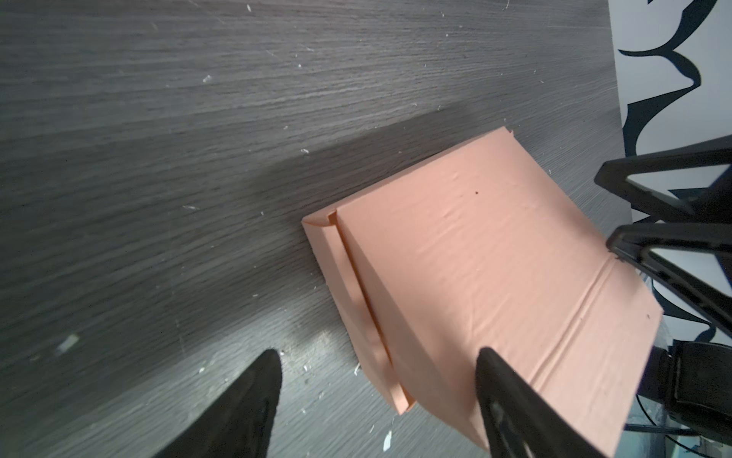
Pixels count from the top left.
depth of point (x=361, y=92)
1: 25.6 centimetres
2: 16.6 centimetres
2: 16.6 centimetres

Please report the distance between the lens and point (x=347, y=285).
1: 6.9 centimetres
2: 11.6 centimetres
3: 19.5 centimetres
2: 11.6 centimetres

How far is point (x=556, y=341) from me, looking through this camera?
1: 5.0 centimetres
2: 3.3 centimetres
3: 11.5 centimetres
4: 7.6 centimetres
3: 11.5 centimetres

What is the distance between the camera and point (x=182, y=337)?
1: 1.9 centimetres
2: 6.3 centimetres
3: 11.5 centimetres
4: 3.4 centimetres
3: 11.5 centimetres

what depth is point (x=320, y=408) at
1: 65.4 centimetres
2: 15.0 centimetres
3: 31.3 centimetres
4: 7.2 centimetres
2: 15.0 centimetres

